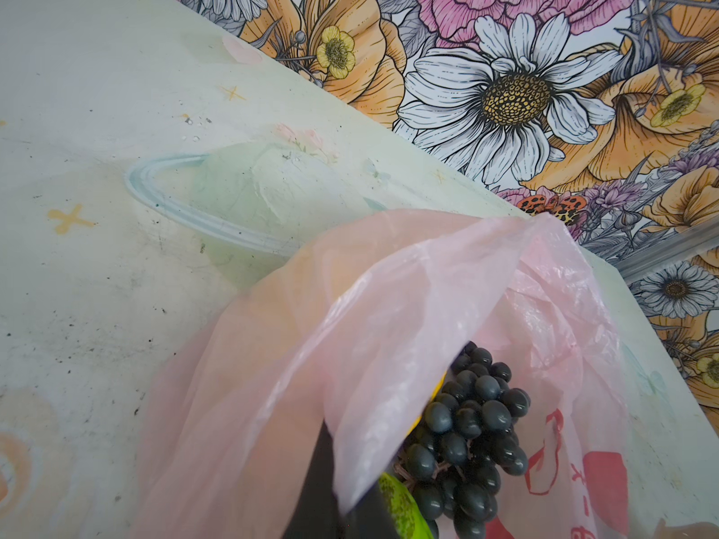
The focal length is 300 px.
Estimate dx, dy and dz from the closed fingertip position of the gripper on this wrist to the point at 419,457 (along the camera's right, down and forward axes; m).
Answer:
(0.044, 0.063, 0.103)

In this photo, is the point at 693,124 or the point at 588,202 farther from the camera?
the point at 588,202

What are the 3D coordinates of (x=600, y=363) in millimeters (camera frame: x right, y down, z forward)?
(217, 79, 291)

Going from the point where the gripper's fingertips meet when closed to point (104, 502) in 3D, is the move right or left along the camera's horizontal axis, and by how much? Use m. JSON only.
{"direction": "left", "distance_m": 0.112}

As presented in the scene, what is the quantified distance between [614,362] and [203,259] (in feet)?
1.19

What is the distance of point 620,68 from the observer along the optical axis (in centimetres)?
46.1

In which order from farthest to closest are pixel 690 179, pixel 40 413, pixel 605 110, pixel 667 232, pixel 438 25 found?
pixel 667 232 → pixel 690 179 → pixel 605 110 → pixel 438 25 → pixel 40 413

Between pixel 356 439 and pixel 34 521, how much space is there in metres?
0.16

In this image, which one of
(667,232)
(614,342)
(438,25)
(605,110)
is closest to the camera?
(614,342)

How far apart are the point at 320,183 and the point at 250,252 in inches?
5.02

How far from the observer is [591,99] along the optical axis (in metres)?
0.49

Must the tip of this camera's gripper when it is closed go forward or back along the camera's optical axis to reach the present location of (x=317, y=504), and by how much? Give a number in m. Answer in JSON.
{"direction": "back", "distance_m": 0.029}

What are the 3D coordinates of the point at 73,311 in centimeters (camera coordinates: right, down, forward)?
(-16.2, 2.2, 16.2)

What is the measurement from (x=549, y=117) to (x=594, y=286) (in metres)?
0.36

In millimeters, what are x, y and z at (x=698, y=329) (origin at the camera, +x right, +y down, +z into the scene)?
(708, 116, 686)

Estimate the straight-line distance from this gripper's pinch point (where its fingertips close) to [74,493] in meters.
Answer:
0.14

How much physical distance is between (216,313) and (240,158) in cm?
15.6

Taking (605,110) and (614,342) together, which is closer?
(614,342)

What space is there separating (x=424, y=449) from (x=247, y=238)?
0.20 metres

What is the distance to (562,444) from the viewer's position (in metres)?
0.24

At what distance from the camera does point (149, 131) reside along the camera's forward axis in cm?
24.7

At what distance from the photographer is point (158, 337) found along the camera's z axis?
17.9 centimetres

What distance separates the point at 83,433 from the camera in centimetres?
14.3

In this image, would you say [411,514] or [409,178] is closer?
[411,514]

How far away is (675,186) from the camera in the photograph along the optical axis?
62.4 centimetres

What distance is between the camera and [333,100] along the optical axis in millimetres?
445

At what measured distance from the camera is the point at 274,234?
0.27 meters
